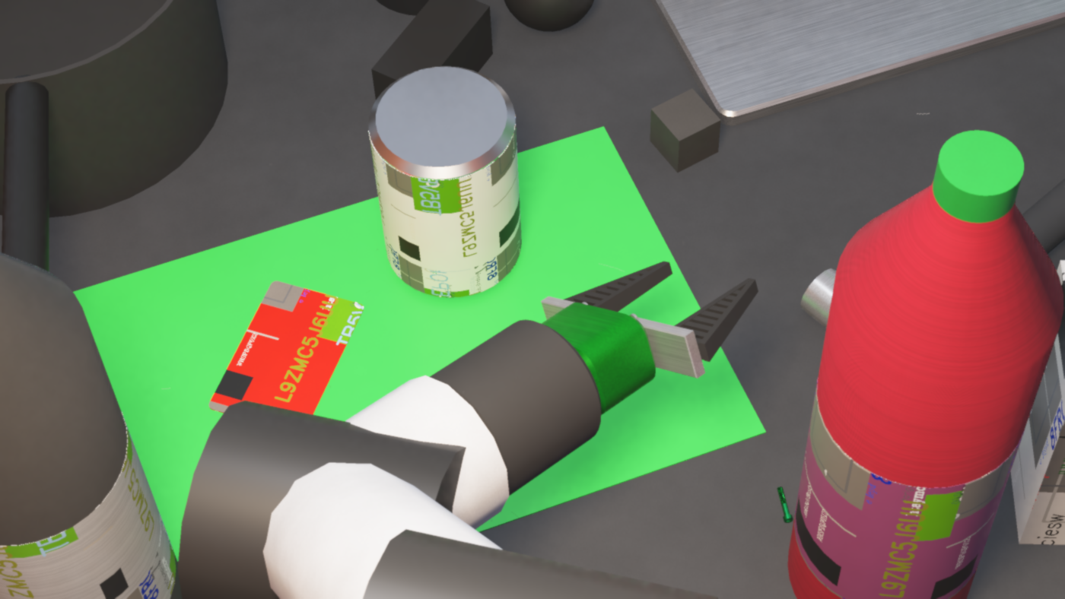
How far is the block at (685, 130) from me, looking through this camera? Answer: 1.078 meters
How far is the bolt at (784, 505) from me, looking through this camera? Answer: 0.968 meters
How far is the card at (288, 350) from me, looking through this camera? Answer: 1.032 meters
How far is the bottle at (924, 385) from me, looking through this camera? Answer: 0.740 meters
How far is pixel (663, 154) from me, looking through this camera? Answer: 1.101 meters
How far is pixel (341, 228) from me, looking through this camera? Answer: 1.079 meters
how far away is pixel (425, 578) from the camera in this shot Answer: 0.569 meters
